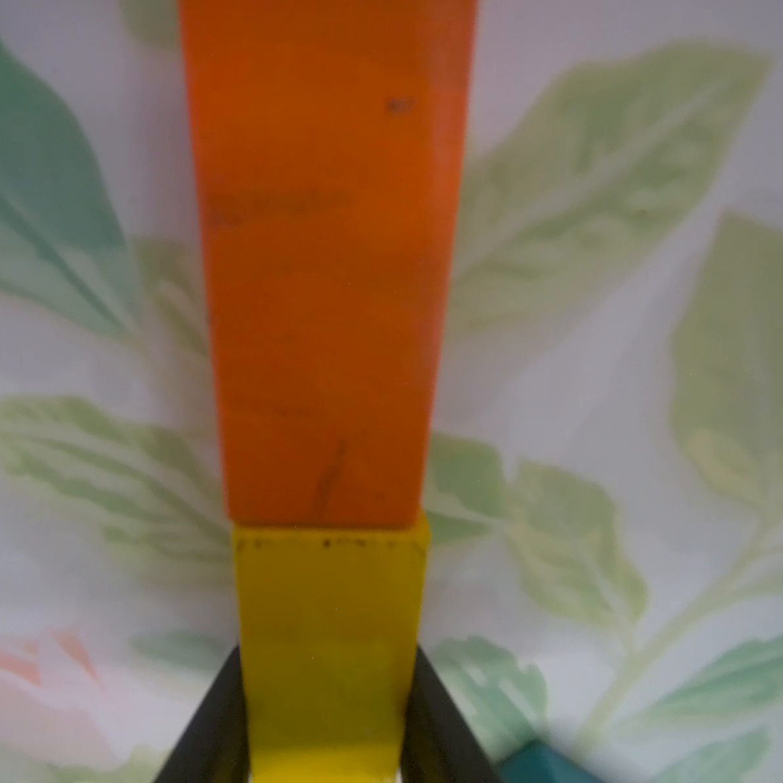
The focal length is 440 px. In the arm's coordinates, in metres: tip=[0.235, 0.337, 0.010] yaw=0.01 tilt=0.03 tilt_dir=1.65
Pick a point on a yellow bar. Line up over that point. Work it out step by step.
Yellow bar: at (331, 644)
Going straight down, the gripper lands at: (329, 650)
Offset right in the image ≈ 0.000 m
Offset up in the image ≈ 0.019 m
Image right, in the arm's axes = (cos(yaw), sin(yaw)) = (cos(0.01), sin(0.01)) = (1.000, 0.010)
Image up, in the arm's axes = (-sin(yaw), cos(yaw)) = (-0.010, 1.000)
Move = offset right * image right + offset up * image up = 0.000 * (1.000, 0.010) + 0.019 * (-0.010, 1.000) = (0.000, 0.019) m
Goal = tip + move = (0.235, 0.337) + (0.000, 0.019) = (0.235, 0.356) m
Distance to move = sqrt(0.000^2 + 0.019^2) = 0.019 m
Already lined up (within 0.02 m)? 0.019 < 0.02, so yes
